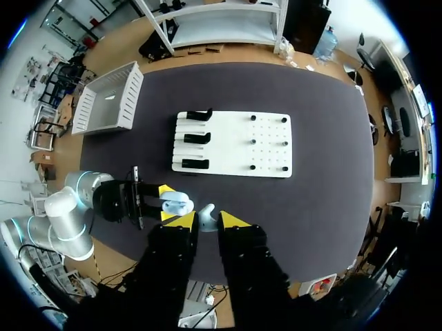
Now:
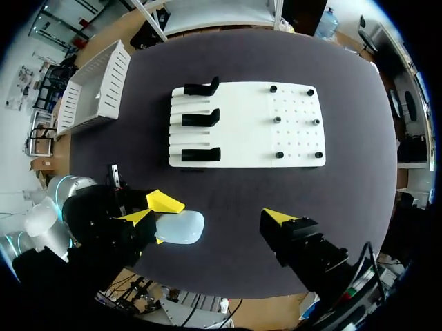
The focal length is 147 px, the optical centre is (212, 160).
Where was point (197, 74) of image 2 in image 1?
[198, 99]
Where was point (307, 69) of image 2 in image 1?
[286, 99]
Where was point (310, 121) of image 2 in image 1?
[280, 143]
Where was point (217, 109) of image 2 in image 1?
[209, 133]
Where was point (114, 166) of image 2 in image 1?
[135, 167]
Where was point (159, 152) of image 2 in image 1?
[165, 159]
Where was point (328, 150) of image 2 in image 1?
[294, 166]
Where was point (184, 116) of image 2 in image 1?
[185, 135]
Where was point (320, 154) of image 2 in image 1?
[286, 168]
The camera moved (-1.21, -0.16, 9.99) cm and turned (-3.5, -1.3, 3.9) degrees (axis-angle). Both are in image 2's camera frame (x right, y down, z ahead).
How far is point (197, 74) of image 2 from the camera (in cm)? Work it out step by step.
Same point in image 1: (198, 99)
Lens distortion: too large to triangulate
Estimated depth: about 27.0 cm
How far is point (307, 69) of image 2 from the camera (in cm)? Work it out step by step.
Same point in image 1: (286, 99)
Lens distortion: too large to triangulate
Estimated depth: about 22.3 cm
